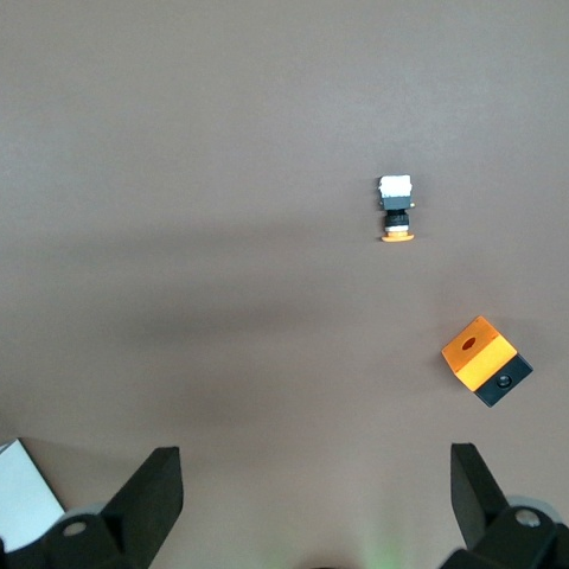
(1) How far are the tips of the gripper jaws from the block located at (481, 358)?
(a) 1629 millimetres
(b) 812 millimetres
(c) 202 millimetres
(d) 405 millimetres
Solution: d
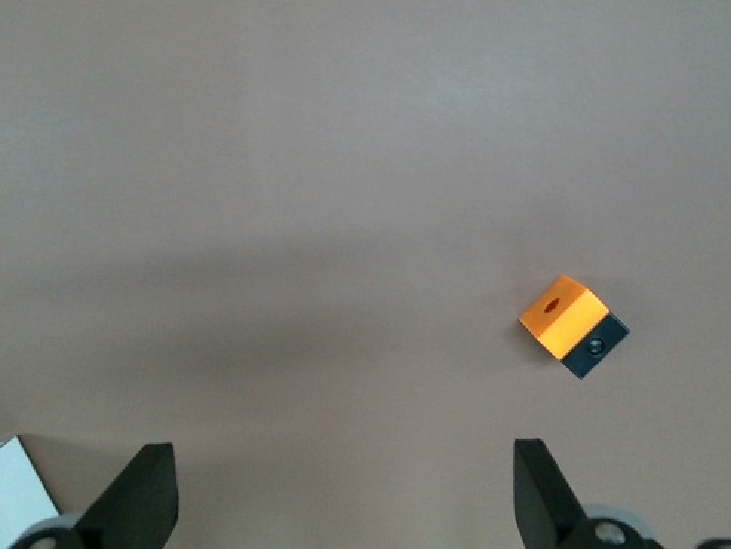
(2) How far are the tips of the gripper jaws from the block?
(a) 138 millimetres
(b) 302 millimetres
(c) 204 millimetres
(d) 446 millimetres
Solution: d
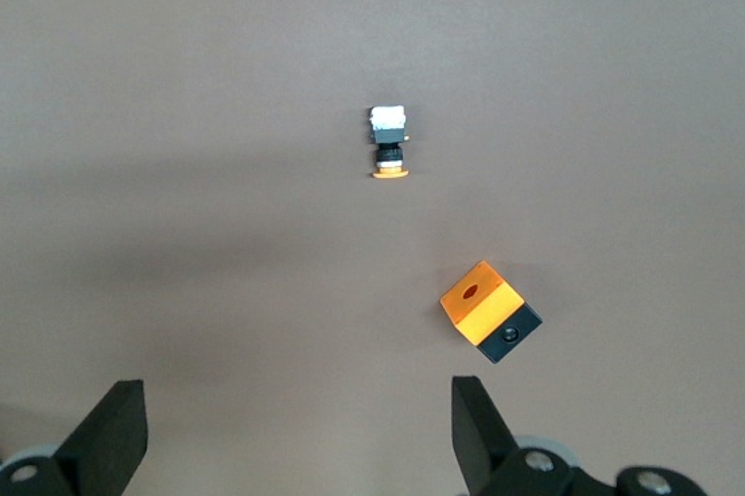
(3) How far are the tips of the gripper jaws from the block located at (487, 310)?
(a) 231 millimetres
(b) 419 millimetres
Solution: b
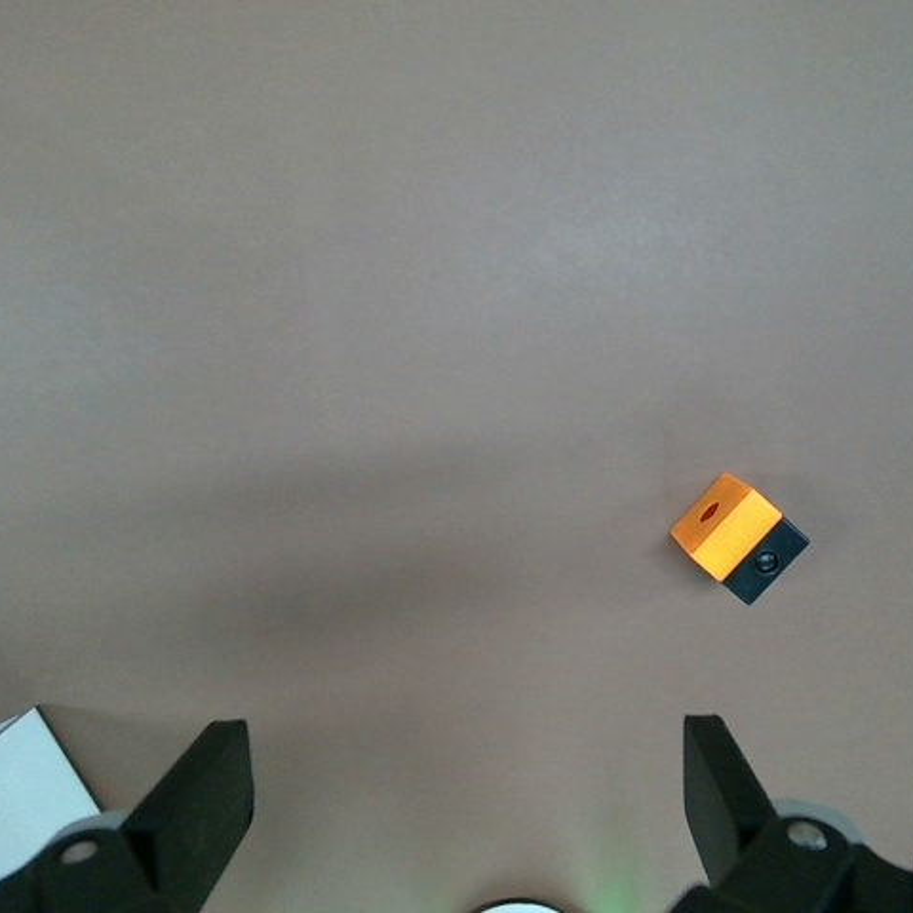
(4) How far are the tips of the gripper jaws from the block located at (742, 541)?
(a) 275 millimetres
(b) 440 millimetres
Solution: b
